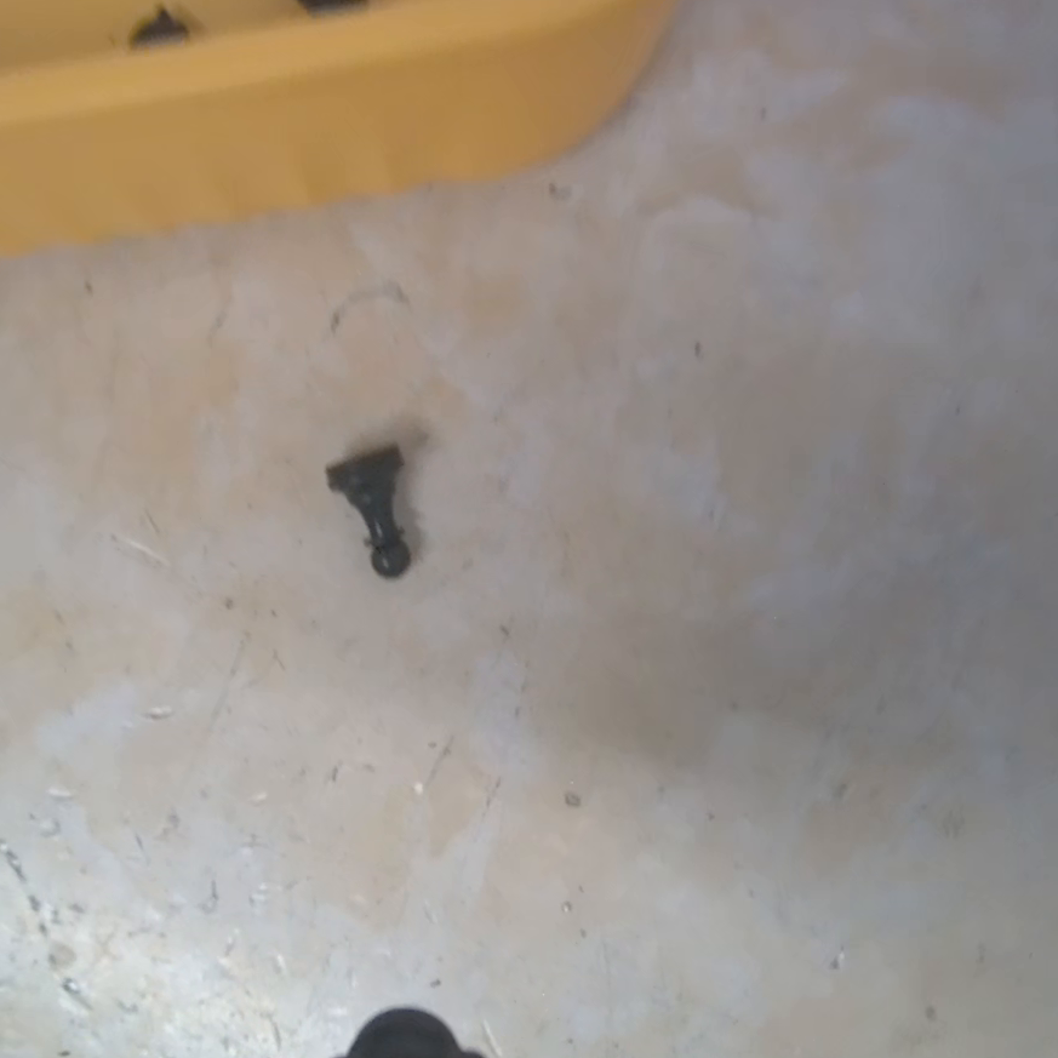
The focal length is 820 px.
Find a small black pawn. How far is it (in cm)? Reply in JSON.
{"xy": [362, 478], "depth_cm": 15.5}
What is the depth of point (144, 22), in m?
0.16
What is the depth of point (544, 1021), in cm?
16.8
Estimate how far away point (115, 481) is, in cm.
17.1
